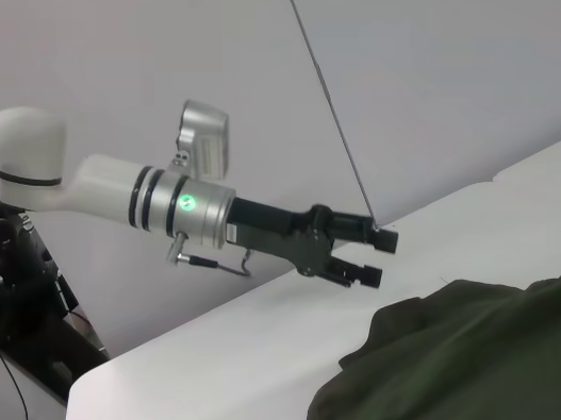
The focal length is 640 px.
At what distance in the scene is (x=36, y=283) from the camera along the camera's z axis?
155.4 centimetres

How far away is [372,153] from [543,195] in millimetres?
225

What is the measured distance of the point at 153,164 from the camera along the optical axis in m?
0.821

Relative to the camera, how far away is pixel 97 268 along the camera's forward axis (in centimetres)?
84.7

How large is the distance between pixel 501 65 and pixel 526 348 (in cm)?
48.5

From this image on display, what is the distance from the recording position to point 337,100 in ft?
2.762

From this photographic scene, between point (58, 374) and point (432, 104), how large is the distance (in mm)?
1305

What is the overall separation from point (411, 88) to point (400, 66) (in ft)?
0.110

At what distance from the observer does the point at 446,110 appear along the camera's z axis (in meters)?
0.876

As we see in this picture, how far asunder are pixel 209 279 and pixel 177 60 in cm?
29.2

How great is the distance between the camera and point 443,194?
0.912 m

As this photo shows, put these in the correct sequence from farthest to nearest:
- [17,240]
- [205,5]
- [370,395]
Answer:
[17,240]
[205,5]
[370,395]

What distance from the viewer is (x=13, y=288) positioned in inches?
60.95

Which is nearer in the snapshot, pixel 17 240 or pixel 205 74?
pixel 205 74

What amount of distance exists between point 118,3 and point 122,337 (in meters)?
0.430

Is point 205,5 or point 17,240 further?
point 17,240

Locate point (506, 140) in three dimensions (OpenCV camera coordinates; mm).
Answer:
(318, -97, 908)

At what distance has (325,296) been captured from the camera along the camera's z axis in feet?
2.477

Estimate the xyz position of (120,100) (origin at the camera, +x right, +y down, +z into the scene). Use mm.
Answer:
(-192, -132, 791)

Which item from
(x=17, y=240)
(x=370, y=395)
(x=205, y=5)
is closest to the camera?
(x=370, y=395)

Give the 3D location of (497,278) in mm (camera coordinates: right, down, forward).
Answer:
(214, 67, 632)

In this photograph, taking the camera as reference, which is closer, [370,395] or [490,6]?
[370,395]

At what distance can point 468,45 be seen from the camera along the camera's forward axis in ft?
2.805
